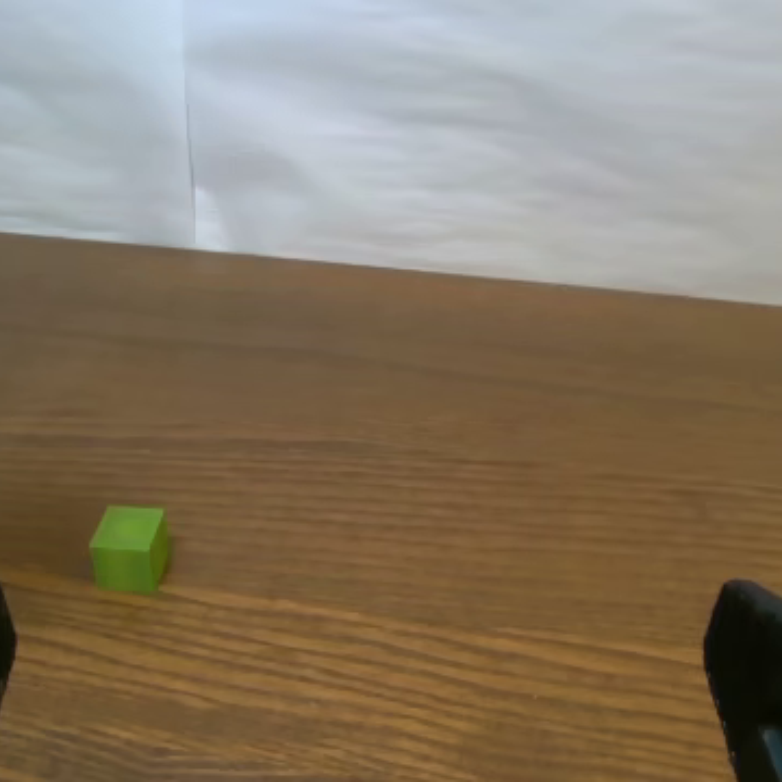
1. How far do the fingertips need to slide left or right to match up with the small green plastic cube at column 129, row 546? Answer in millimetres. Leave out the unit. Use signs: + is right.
-109
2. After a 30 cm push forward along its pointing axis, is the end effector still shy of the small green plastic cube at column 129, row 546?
no
